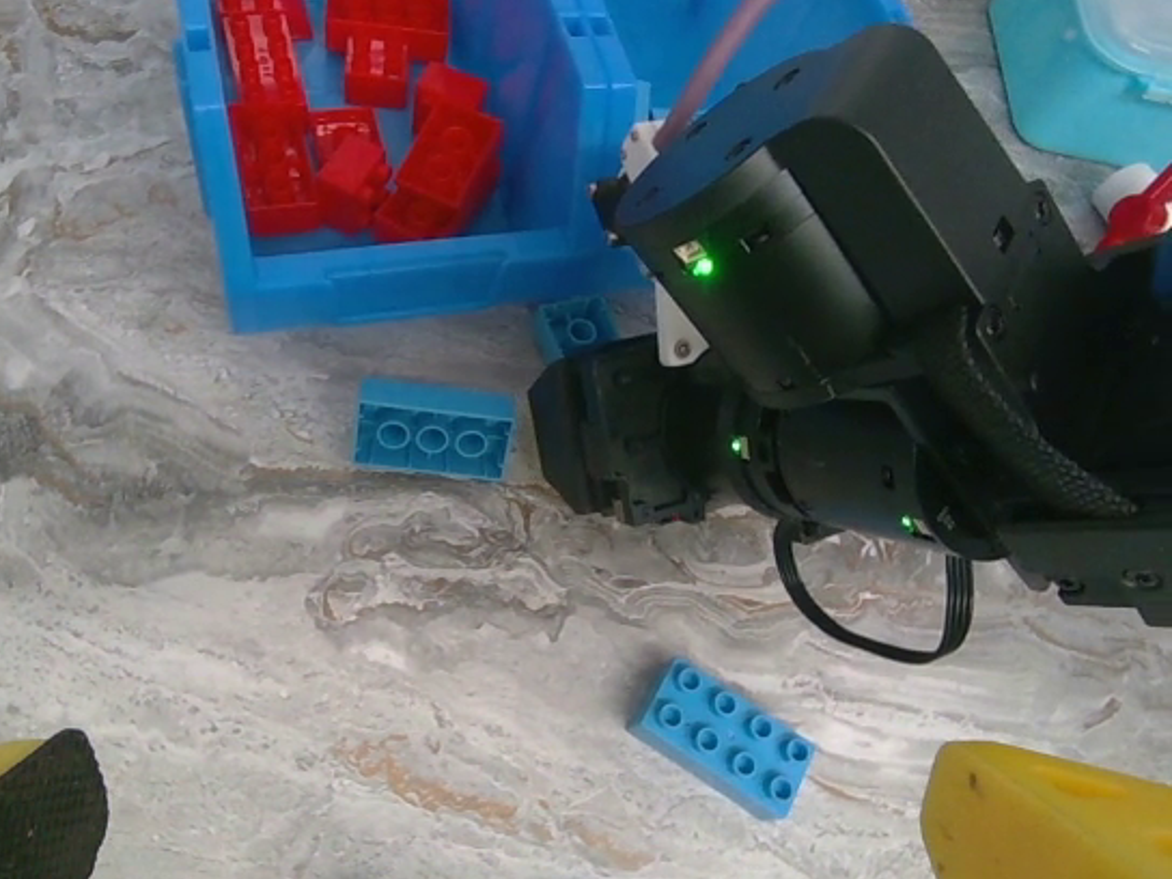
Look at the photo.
Prompt: If the photo is flipped horizontally, on which side of the blue brick at (709, 729) would the light blue lego at (419, 427) appear: right or left?
Response: Right

Prompt: Which side of the blue brick at (709, 729) would I tap, left or right as seen in the image, to move it closer to the light blue lego at (419, 427)?
Response: Right

